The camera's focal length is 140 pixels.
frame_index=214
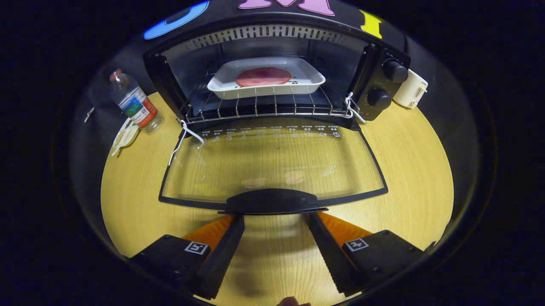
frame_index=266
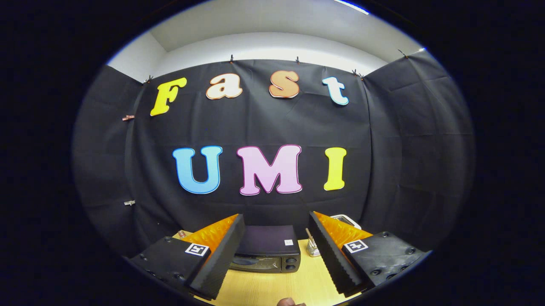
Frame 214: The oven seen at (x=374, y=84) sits 13 cm from the camera.
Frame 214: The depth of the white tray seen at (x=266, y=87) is 14 cm.
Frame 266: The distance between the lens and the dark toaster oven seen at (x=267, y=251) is 37 cm.
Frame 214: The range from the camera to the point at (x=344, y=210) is 16 cm.
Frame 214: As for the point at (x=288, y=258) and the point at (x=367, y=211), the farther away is the point at (x=367, y=211).
